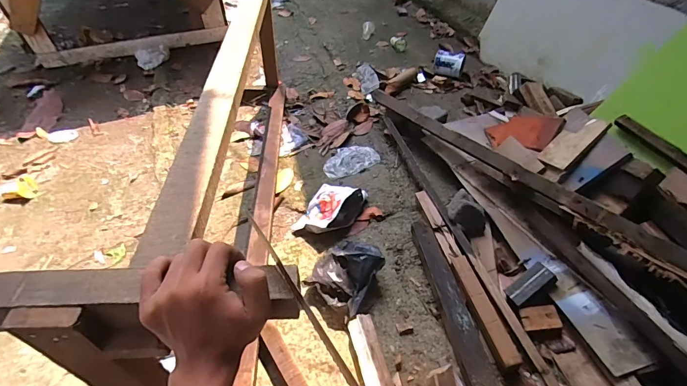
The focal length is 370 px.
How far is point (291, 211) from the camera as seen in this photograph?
4.090ft

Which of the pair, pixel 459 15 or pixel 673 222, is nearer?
pixel 673 222

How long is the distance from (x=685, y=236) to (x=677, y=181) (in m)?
0.14

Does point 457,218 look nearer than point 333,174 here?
Yes

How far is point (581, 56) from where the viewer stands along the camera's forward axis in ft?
4.34

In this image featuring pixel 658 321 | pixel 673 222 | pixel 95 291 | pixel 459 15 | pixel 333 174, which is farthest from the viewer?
pixel 459 15

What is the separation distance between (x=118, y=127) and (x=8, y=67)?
1.04 metres

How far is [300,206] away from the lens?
124.8cm

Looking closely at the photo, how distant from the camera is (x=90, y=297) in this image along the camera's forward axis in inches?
13.67

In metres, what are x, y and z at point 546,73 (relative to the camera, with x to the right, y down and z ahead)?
(0.808, -0.475, 1.476)

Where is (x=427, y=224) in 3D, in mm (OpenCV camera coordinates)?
(251, 93, 1109)

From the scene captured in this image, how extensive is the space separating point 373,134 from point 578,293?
868 mm

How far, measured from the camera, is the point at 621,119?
102.4 centimetres

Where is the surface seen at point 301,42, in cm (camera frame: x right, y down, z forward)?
(-23.5, -83.9, 208.4)

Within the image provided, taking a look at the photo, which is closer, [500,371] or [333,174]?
[500,371]

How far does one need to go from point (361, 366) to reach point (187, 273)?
62.5 centimetres

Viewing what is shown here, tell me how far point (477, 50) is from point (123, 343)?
1.93 m

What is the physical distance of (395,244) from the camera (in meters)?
1.12

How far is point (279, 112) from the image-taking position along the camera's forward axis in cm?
150.8

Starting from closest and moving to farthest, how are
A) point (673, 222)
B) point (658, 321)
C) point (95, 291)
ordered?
point (95, 291) → point (658, 321) → point (673, 222)

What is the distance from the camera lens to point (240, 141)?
1.47 m

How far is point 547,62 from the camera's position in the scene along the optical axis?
4.825ft

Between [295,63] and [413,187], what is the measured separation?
1.06 m
